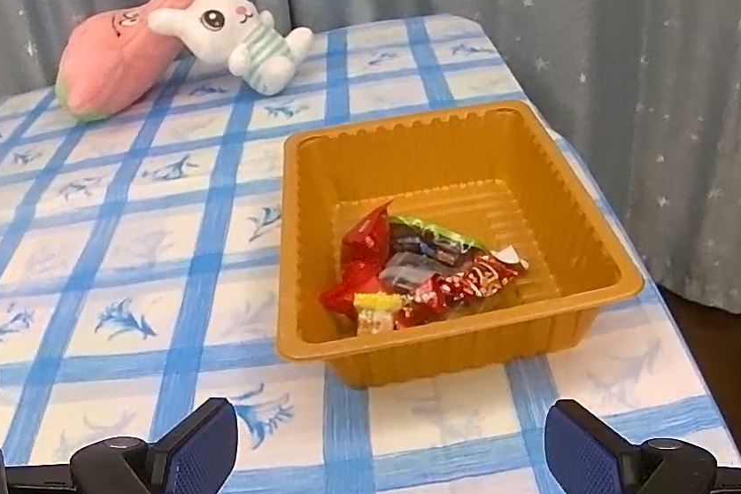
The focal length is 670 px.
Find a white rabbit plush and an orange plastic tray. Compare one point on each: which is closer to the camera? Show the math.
White rabbit plush: at (223, 29), depth ≈ 71.4 cm
Orange plastic tray: at (483, 173), depth ≈ 57.0 cm
Comparison: 57.0 < 71.4
Answer: orange plastic tray
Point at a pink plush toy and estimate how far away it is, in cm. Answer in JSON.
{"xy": [115, 61], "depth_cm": 73.3}
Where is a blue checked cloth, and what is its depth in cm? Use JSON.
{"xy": [105, 260], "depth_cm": 55.0}
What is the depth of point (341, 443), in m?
0.374
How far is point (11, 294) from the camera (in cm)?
52.5
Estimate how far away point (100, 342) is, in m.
0.467
